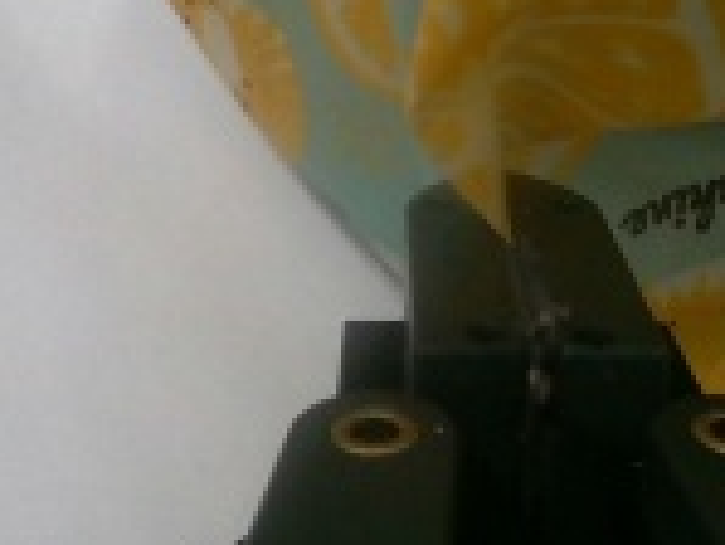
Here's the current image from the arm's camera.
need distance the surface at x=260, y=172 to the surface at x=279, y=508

14.6 cm

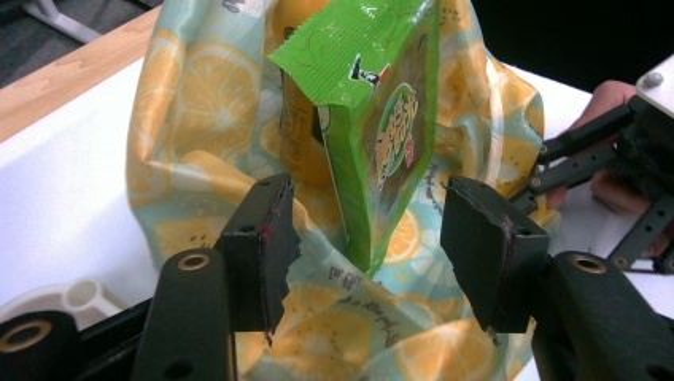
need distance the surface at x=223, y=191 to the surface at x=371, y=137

8.5 cm

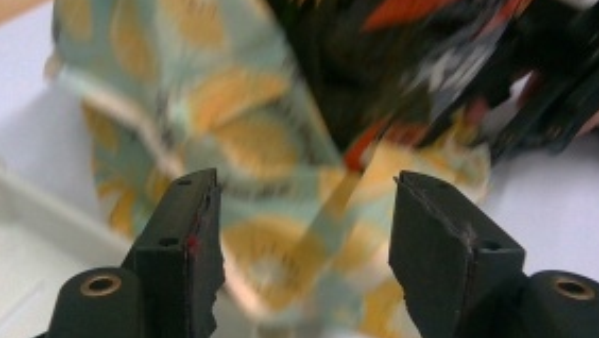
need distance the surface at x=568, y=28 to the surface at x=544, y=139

5.9 cm

